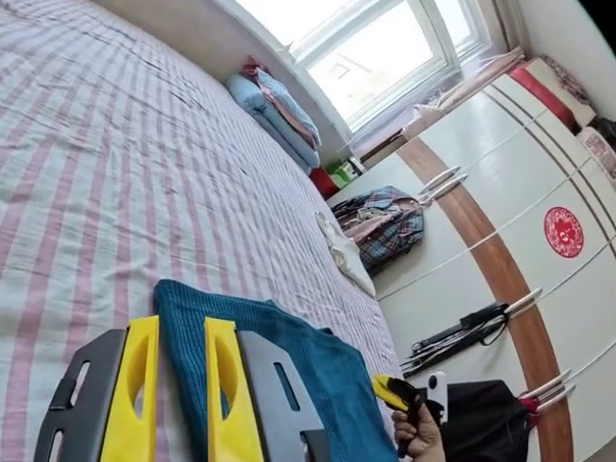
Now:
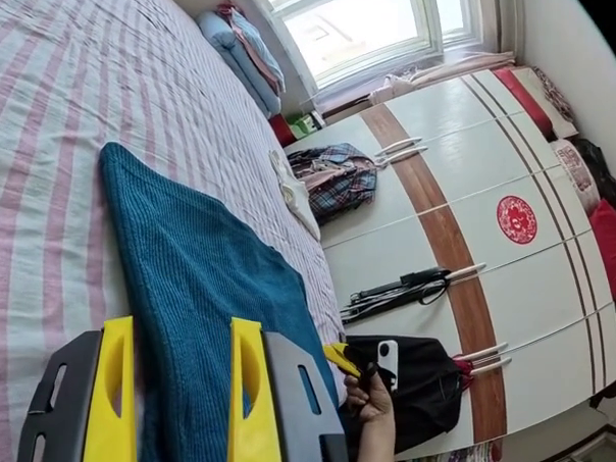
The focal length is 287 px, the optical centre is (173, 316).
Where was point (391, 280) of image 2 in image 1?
[450, 325]
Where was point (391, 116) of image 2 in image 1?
[427, 149]
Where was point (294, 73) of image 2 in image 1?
[326, 123]
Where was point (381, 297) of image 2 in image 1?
[443, 343]
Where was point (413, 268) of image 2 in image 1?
[472, 308]
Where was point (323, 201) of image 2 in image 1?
[374, 250]
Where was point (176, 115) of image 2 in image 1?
[222, 209]
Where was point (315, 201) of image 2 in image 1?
[366, 251]
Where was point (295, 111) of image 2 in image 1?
[333, 160]
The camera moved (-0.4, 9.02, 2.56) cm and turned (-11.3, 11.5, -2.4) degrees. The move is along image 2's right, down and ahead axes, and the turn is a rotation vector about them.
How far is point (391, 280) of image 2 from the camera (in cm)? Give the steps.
Same point in image 1: (450, 325)
Lens distortion: too large to triangulate
Estimated depth ≈ 203.5 cm
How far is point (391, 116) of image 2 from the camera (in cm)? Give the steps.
Same point in image 1: (427, 149)
Lens distortion: too large to triangulate
Estimated depth ≈ 201.4 cm
